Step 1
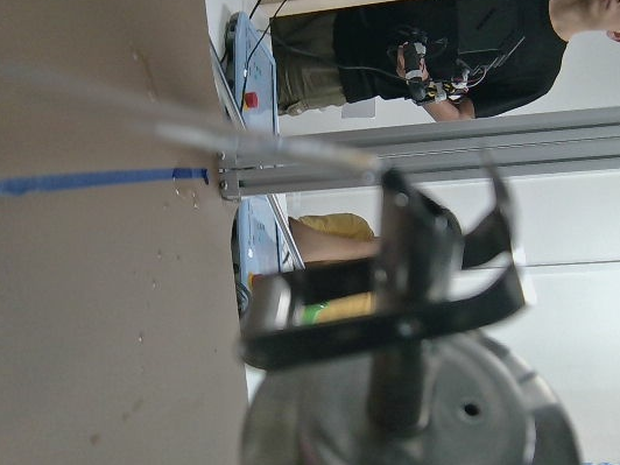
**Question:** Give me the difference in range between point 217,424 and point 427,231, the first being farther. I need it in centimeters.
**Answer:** 41.9

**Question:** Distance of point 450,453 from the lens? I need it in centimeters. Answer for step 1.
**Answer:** 15.6

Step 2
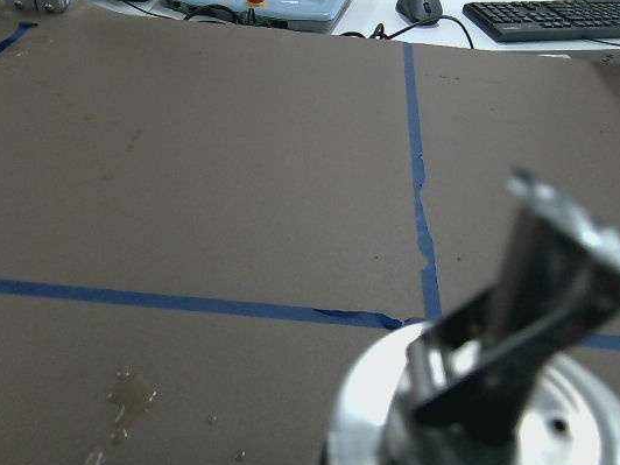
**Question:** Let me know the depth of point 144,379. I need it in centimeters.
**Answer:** 27.5

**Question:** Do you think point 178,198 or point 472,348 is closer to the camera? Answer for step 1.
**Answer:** point 472,348

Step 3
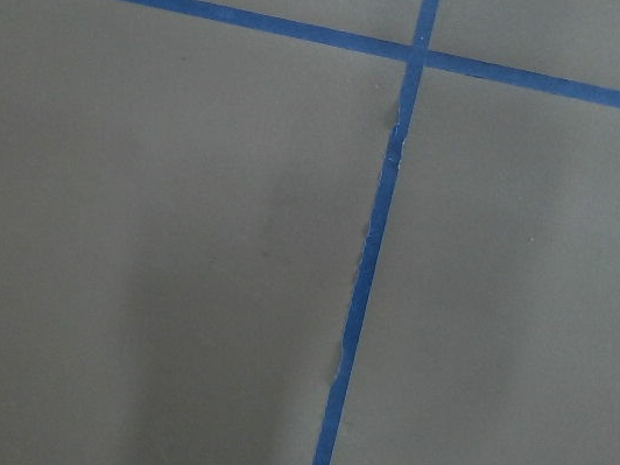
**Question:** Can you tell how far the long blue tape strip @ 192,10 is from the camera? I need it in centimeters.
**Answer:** 33.6

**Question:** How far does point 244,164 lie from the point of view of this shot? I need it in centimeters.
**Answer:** 33.1

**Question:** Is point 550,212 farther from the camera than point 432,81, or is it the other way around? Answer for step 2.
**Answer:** point 432,81

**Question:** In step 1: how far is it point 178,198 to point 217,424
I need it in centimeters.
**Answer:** 24.0

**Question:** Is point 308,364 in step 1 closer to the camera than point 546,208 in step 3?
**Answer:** Yep.

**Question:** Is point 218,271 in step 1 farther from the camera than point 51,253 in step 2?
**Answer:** Yep.

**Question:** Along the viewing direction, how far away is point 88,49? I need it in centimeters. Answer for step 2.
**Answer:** 54.3

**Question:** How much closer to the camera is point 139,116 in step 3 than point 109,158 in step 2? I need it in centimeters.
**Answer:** 7.5

